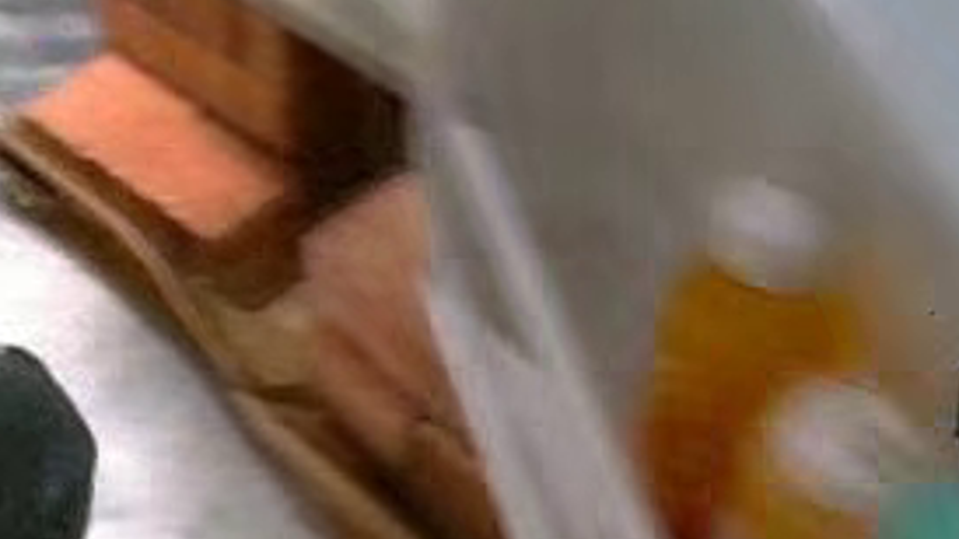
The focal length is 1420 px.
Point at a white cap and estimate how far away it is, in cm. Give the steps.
Location: (768, 229)
Endpoints: (766, 183), (766, 288)
Size in the image = 288 - 183 = 105 px
Real size ≈ 3.3 cm
Depth = focal length · real size / size in the image = 1420 · 3.3 / 105 = 44.6 cm
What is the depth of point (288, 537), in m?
0.951
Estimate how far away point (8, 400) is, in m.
0.087
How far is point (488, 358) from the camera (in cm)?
64.6
